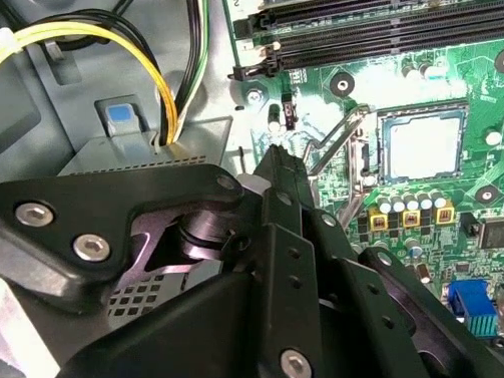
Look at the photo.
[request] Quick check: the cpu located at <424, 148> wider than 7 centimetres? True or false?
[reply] False
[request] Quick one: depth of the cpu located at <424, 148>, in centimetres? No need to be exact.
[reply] Close to 20 centimetres.
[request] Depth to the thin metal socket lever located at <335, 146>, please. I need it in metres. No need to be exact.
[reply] Estimated at 0.21 metres.
